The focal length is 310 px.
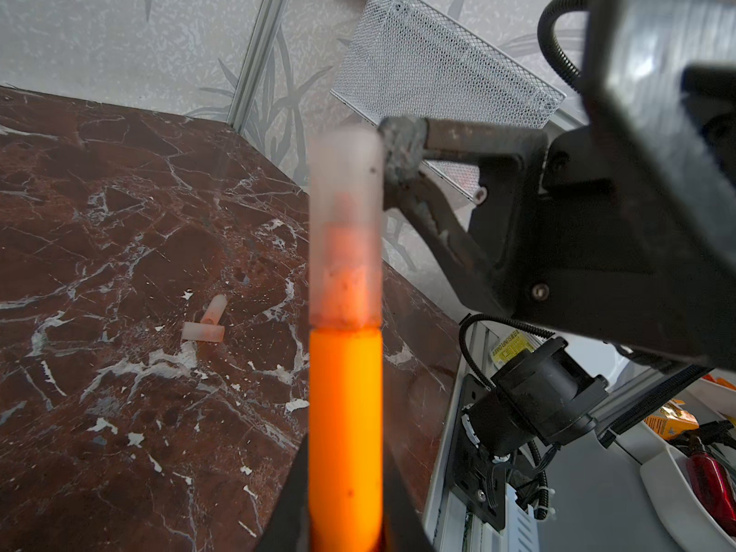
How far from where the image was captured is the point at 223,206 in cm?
47.1

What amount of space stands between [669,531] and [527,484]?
1.023 ft

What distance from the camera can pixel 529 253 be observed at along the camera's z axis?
12.3 cm

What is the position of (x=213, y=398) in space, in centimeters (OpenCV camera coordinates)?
(-13.4, 9.9, 25.9)

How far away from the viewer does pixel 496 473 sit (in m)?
0.371

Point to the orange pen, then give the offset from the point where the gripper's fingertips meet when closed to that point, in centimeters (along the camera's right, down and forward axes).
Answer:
[345,420], offset (0.3, -2.6, -3.7)

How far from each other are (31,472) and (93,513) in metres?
0.043

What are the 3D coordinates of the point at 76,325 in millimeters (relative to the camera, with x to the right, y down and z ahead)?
(-237, 38, 235)

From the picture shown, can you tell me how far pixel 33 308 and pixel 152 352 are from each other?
9.0 centimetres

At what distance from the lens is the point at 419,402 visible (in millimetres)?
406

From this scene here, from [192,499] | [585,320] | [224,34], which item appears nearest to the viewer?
[585,320]

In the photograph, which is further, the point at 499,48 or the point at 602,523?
the point at 499,48

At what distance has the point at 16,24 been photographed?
384 millimetres

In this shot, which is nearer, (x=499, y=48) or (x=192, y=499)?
(x=192, y=499)

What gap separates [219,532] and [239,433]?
64mm

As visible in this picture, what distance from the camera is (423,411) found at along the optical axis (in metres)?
0.398

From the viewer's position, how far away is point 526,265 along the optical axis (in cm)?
12.2

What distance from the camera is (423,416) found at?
391 mm
